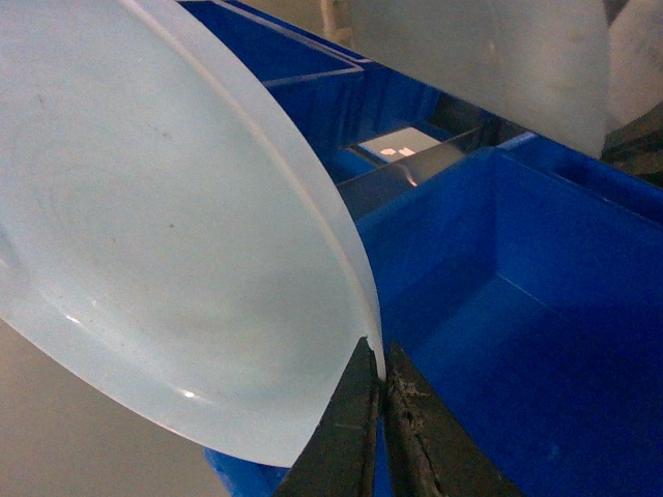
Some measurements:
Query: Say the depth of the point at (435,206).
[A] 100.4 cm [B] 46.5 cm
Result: B
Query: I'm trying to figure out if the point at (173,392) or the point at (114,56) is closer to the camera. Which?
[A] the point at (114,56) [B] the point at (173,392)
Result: A
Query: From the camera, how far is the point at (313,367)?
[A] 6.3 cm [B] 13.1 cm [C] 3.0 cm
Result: B
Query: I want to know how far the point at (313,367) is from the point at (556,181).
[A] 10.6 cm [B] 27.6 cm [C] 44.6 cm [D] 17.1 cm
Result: C
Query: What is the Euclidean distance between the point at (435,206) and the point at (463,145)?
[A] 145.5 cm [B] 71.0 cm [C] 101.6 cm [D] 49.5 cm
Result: D
